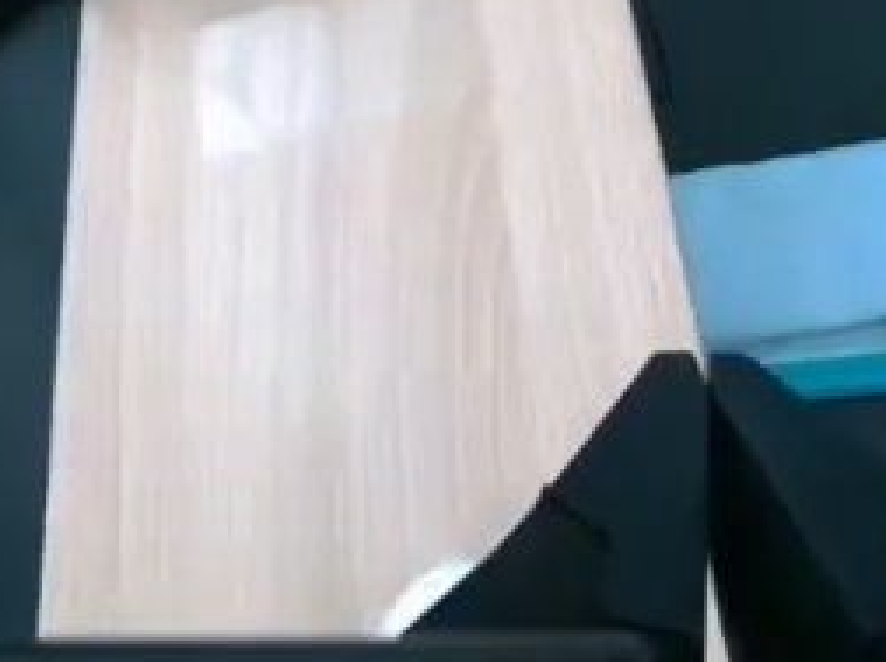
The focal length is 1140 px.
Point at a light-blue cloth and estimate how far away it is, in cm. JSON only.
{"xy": [828, 239], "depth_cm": 45.5}
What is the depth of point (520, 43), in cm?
37.1
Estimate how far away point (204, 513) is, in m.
0.321
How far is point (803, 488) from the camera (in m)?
0.076
